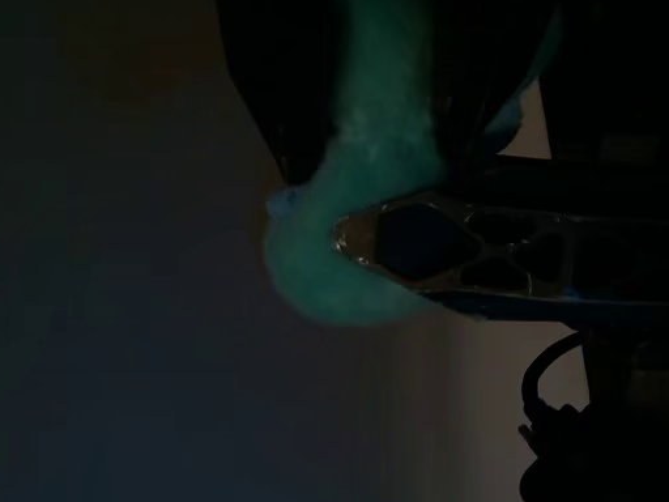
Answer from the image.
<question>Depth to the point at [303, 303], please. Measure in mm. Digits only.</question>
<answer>102</answer>
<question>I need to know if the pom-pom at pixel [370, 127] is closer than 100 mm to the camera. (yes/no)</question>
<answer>Yes</answer>
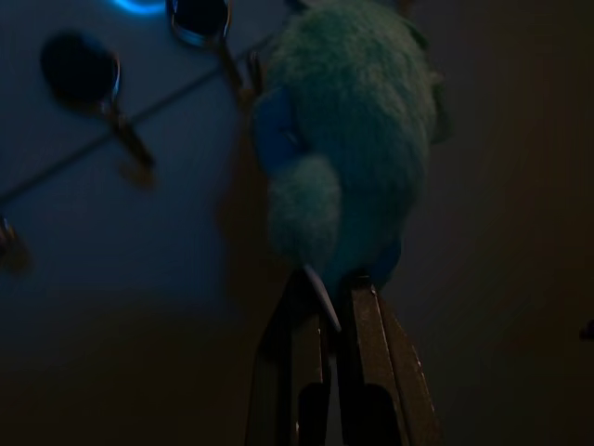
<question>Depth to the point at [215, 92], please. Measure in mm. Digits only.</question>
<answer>152</answer>
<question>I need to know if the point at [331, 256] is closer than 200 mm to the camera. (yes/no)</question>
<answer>Yes</answer>
